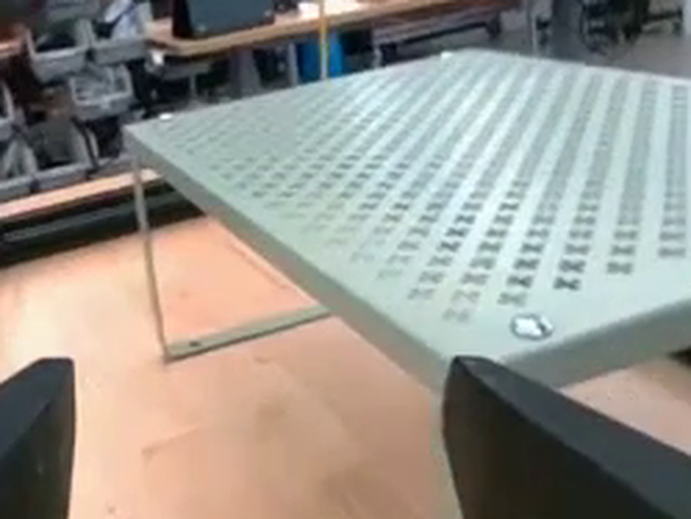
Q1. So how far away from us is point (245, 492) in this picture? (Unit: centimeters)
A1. 39.3 cm

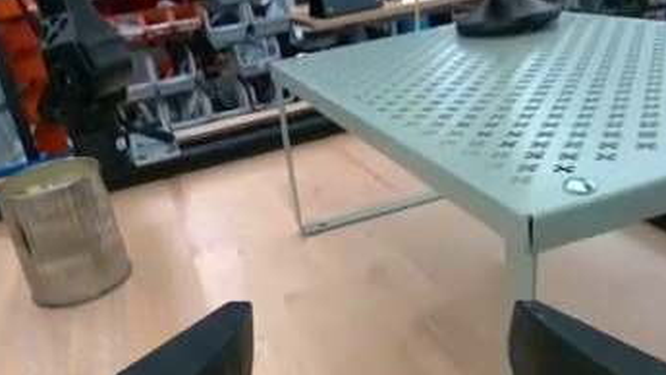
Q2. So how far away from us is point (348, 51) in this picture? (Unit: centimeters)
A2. 45.3 cm

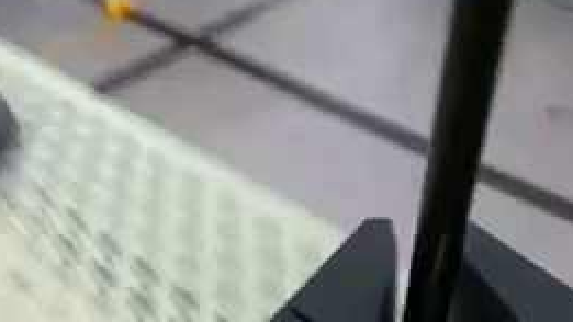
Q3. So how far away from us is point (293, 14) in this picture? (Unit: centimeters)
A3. 245.4 cm

